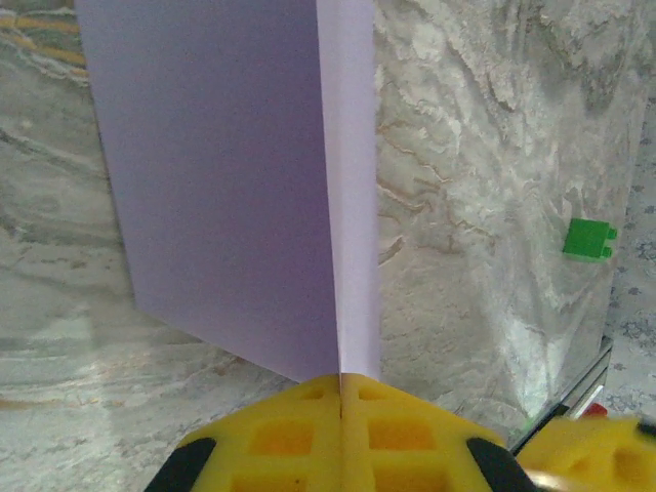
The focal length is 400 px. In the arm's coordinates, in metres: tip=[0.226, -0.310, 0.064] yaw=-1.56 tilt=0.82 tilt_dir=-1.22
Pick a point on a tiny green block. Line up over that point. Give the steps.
Tiny green block: at (589, 239)
Spot straight below the gripper: (226, 334)
Offset right in the image ≈ 0.327 m
Offset up in the image ≈ -0.010 m, ignoring height (the point only appears above the landing spot because of the viewpoint)
Image right, in the arm's axes = (cos(yaw), sin(yaw)) = (cos(-1.56), sin(-1.56)) = (0.011, -1.000)
Image up, in the arm's axes = (-sin(yaw), cos(yaw)) = (1.000, 0.011)
Move = offset right × image right + offset up × image up = 0.327 × (0.011, -1.000) + (-0.010) × (1.000, 0.011) = (-0.006, -0.327) m
Target = tip + move = (0.226, -0.310) + (-0.006, -0.327) = (0.220, -0.637) m
Distance to move = √((-0.006)² + (-0.327)²) = 0.327 m
Lined up before the move (within 0.02 m)? 0.327 ≥ 0.02, so no
